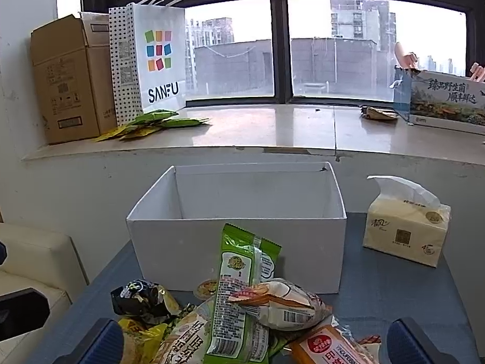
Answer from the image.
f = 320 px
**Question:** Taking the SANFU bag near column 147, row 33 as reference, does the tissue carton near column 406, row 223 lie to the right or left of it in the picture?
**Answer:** right

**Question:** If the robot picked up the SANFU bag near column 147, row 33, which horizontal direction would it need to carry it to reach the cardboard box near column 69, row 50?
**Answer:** left

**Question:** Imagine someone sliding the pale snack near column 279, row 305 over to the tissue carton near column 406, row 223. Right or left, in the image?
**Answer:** right

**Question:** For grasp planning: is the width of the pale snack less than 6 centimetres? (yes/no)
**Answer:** Yes.

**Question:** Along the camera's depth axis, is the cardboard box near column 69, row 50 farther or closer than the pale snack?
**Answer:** farther

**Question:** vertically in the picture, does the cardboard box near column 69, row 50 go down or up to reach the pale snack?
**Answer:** down

